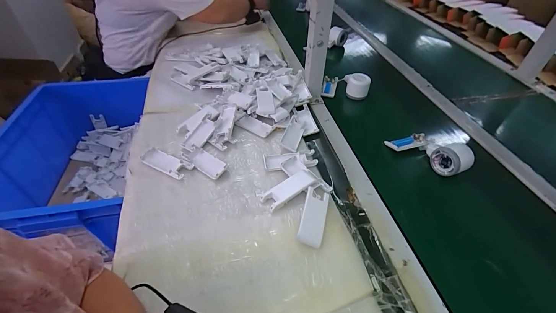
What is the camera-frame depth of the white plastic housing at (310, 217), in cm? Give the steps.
Edges: (323, 191), (310, 246)
True size across the line of sight ≈ 9.1 cm
Size in pixels = √((323 - 310)² + (246 - 191)²) = 57 px
Focal length ≈ 270 px
Distance = focal length × true size / size in pixels = 270 × 9.1 / 57 = 43.1 cm
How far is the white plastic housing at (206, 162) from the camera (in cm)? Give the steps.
Edges: (181, 144), (224, 171)
True size across the line of sight ≈ 10.0 cm
Size in pixels = √((224 - 181)² + (171 - 144)²) = 51 px
Distance = focal length × true size / size in pixels = 270 × 10.0 / 51 = 52.9 cm
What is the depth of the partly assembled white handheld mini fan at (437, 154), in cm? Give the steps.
Edges: (383, 142), (473, 164)
True size across the line of sight ≈ 19.4 cm
Size in pixels = √((473 - 383)² + (164 - 142)²) = 93 px
Distance = focal length × true size / size in pixels = 270 × 19.4 / 93 = 56.3 cm
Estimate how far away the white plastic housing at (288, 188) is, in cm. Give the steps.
Edges: (261, 202), (308, 171)
True size across the line of sight ≈ 9.9 cm
Size in pixels = √((308 - 261)² + (202 - 171)²) = 56 px
Distance = focal length × true size / size in pixels = 270 × 9.9 / 56 = 47.7 cm
